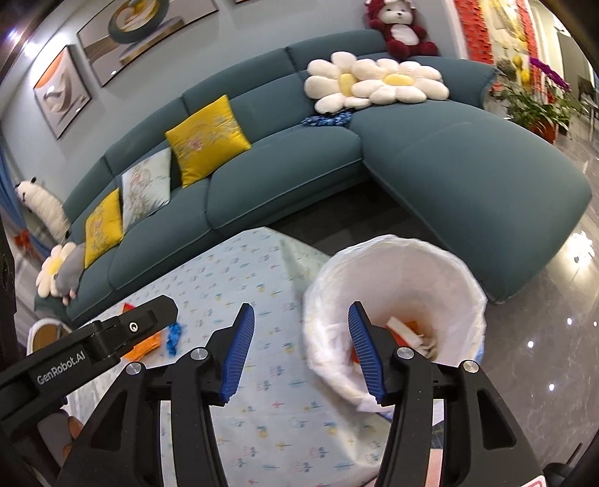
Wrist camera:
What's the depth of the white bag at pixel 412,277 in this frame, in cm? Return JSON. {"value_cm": 38.8}
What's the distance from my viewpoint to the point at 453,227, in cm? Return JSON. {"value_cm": 46.4}
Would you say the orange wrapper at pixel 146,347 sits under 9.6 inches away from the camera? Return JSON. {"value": false}
